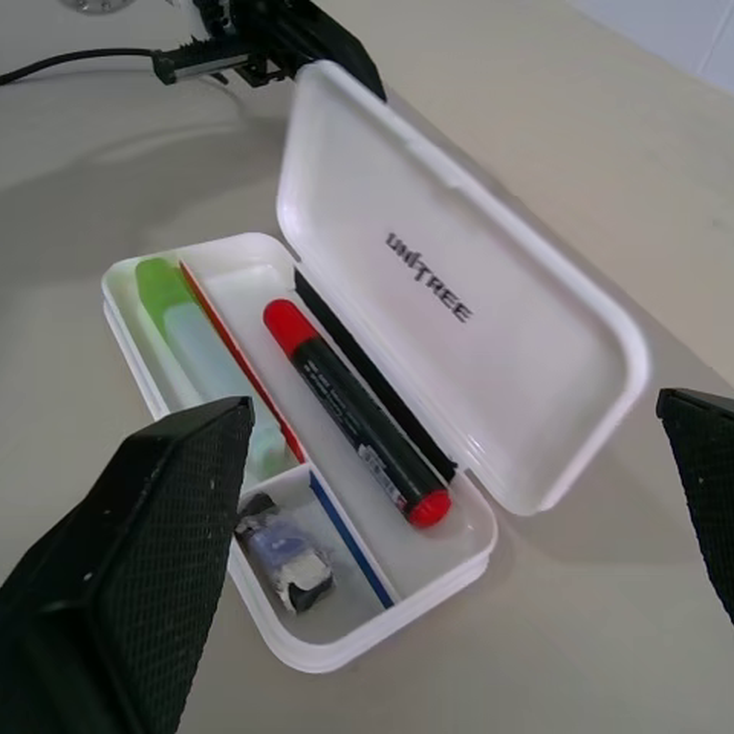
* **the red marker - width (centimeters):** 1.6
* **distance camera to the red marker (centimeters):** 21.6
